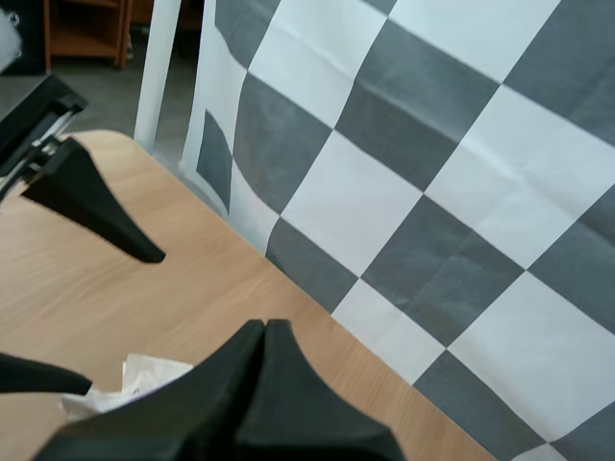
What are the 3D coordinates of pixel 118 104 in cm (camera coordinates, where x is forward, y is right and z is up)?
(213.3, -110.4, 75.3)

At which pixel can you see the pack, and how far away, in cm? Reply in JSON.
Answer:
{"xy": [135, 377], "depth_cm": 36.9}

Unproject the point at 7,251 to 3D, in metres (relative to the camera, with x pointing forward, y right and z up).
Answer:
(0.441, -0.362, -0.020)

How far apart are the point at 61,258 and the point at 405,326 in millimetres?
467

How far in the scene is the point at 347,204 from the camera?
54.1cm

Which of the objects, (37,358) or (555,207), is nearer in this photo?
(37,358)

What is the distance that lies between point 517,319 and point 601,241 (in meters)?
0.13

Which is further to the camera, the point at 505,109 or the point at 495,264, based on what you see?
the point at 495,264

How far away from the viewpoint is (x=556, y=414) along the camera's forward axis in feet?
1.46

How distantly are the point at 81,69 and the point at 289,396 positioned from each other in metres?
2.79

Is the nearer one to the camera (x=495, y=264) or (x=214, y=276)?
(x=495, y=264)

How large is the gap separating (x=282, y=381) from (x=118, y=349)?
0.41 m

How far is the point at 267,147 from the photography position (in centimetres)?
57.5

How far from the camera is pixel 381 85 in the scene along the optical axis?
467 mm

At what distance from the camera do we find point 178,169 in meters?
0.73

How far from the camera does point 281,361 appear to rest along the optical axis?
0.283ft

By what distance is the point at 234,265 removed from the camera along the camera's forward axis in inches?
22.77

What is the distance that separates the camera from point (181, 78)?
9.344ft
